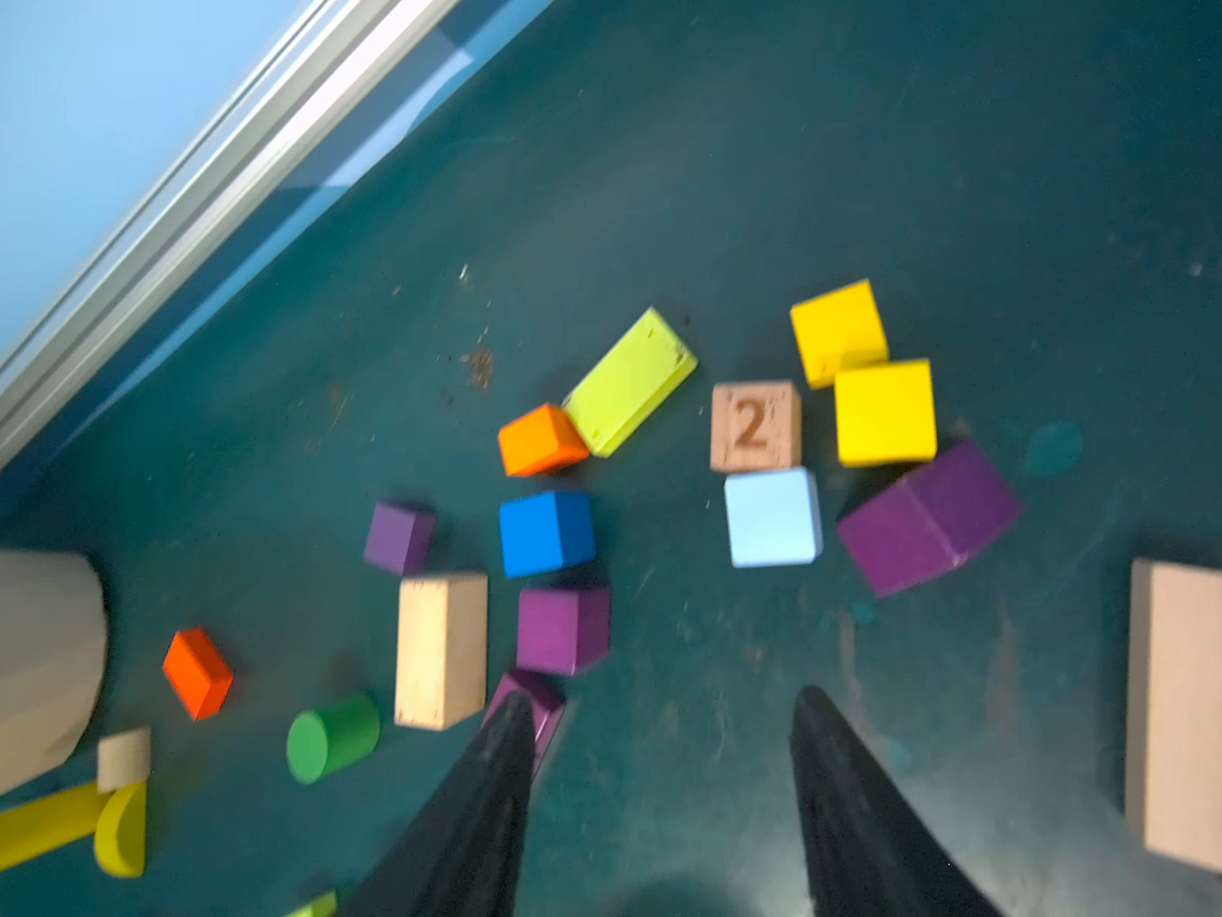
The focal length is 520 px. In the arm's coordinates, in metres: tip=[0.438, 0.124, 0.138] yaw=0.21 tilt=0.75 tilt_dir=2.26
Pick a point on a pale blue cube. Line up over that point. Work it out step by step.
Pale blue cube: pixel (771, 517)
Where the gripper would land: (775, 628)
Offset right in the image ≈ 0.006 m
Offset up in the image ≈ 0.041 m
Image right, in the arm's axes = (cos(yaw), sin(yaw)) = (cos(0.21), sin(0.21)) = (0.978, 0.208)
Image up, in the arm's axes = (-sin(yaw), cos(yaw)) = (-0.208, 0.978)
Move = offset right × image right + offset up × image up = 0.006 × (0.978, 0.208) + 0.041 × (-0.208, 0.978) = (-0.003, 0.041) m
Target = tip + move = (0.438, 0.124) + (-0.003, 0.041) = (0.435, 0.165) m
Distance to move = √((-0.003)² + 0.041²) = 0.041 m
Lined up before moving (within 0.02 m)? 0.041 ≥ 0.02, so no
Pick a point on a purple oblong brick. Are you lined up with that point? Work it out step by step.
Purple oblong brick: pixel (928, 517)
Where the gripper would land: (775, 628)
Offset right in the image ≈ 0.056 m
Offset up in the image ≈ 0.040 m
Image right, in the arm's axes = (cos(yaw), sin(yaw)) = (cos(0.21), sin(0.21)) = (0.978, 0.208)
Image up, in the arm's axes = (-sin(yaw), cos(yaw)) = (-0.208, 0.978)
Move = offset right × image right + offset up × image up = 0.056 × (0.978, 0.208) + 0.040 × (-0.208, 0.978) = (0.046, 0.051) m
Target = tip + move = (0.438, 0.124) + (0.046, 0.051) = (0.484, 0.175) m
Distance to move = √(0.046² + 0.051²) = 0.069 m
Lined up (within 0.02 m)? 0.069 ≥ 0.02, so no
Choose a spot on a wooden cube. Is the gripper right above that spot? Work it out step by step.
Wooden cube: pixel (752, 426)
Where the gripper would land: (775, 628)
Offset right in the image ≈ 0.000 m
Offset up in the image ≈ 0.072 m
Image right, in the arm's axes = (cos(yaw), sin(yaw)) = (cos(0.21), sin(0.21)) = (0.978, 0.208)
Image up, in the arm's axes = (-sin(yaw), cos(yaw)) = (-0.208, 0.978)
Move = offset right × image right + offset up × image up = 0.000 × (0.978, 0.208) + 0.072 × (-0.208, 0.978) = (-0.015, 0.070) m
Target = tip + move = (0.438, 0.124) + (-0.015, 0.070) = (0.423, 0.194) m
Distance to move = √((-0.015)² + 0.070²) = 0.072 m
Lined up (within 0.02 m)? 0.072 ≥ 0.02, so no
